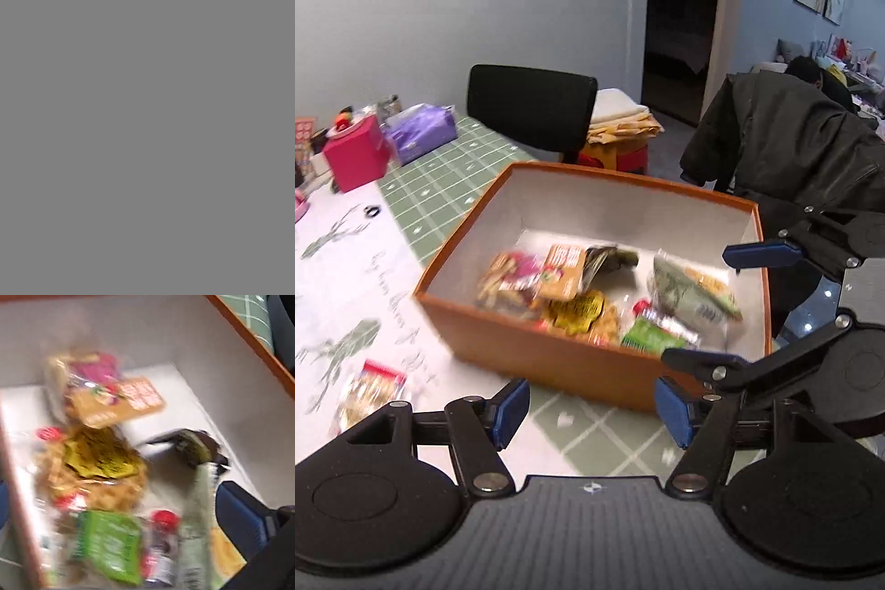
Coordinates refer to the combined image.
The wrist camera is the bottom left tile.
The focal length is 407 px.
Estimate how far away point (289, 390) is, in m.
0.29
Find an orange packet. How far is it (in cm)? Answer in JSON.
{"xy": [120, 401], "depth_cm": 30.9}
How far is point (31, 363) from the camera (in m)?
0.38
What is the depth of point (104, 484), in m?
0.30
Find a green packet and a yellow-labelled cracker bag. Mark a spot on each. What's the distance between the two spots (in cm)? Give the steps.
Green packet: pixel (109, 544), depth ≈ 24.7 cm
Yellow-labelled cracker bag: pixel (91, 463), depth ≈ 30.9 cm
Offset in the image plane ≈ 4.5 cm
Depth offset = 30.9 − 24.7 = 6.2 cm
Straight-line distance = √(offset in the image plane² + depth offset²) = √(4.5² + 6.2²) = 7.7 cm
